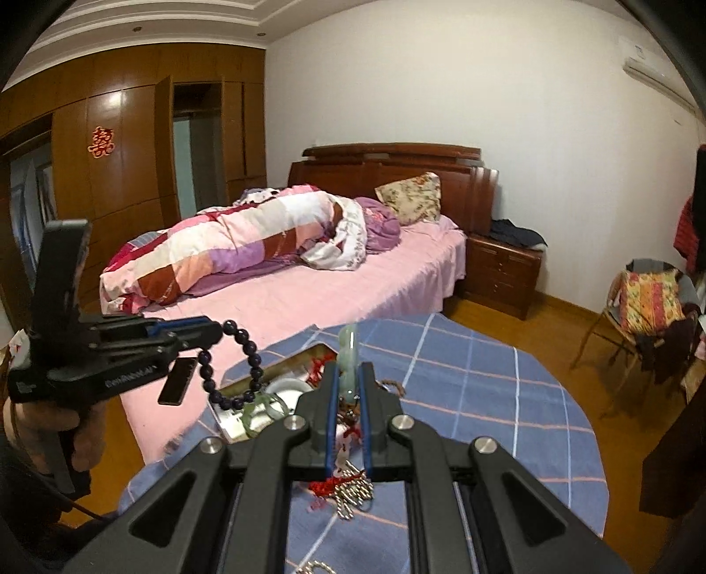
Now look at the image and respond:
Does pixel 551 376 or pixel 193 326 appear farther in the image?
pixel 551 376

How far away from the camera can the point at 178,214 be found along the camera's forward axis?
6.985ft

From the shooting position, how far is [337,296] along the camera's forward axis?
0.934 meters

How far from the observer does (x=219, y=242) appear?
37.87 inches

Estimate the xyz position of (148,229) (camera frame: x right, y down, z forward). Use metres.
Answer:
(-1.973, -0.730, 2.145)

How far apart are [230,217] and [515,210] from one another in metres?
1.857

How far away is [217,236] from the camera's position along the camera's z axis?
97.2cm

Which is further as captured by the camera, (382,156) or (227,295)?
(382,156)

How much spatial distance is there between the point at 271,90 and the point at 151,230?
2.160 meters

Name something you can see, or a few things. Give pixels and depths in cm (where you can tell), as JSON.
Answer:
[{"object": "pale green jade pendant", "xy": [348, 353], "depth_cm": 11.7}, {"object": "ring", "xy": [229, 367]}]

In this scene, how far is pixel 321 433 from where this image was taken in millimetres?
75

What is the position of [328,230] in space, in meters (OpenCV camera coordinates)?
(-0.072, -0.333, 1.236)

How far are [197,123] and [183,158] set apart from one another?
0.505 m

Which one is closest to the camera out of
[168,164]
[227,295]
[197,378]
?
[197,378]

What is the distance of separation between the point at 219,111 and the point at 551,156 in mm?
3128

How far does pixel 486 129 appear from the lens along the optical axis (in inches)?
58.31

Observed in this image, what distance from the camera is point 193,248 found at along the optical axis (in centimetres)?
90.2

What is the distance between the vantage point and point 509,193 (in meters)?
1.594
